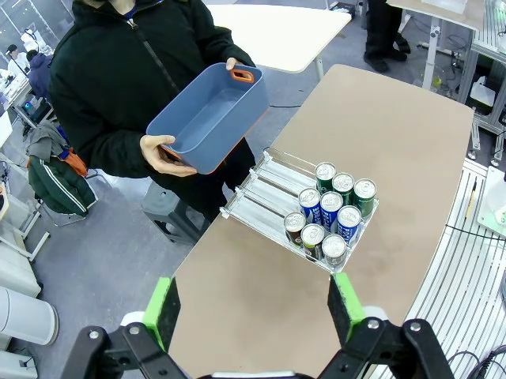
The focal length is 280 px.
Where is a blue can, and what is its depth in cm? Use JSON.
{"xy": [349, 215], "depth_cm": 59.3}
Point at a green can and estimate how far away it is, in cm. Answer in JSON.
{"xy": [364, 189], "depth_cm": 61.3}
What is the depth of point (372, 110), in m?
0.891
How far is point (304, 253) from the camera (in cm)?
71.4
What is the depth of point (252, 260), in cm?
75.3
